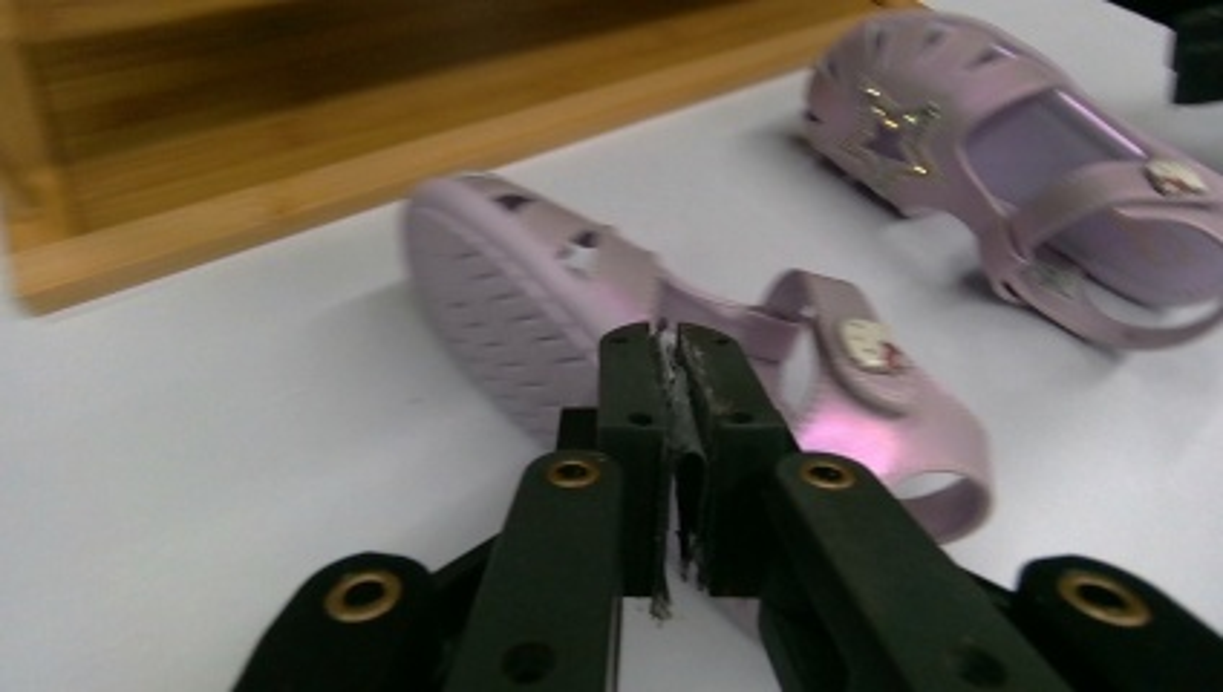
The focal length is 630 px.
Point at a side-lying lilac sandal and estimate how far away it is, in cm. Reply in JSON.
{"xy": [950, 119], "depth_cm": 22.8}
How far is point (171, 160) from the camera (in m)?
0.24
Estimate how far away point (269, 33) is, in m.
0.29
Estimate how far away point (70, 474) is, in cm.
17.2
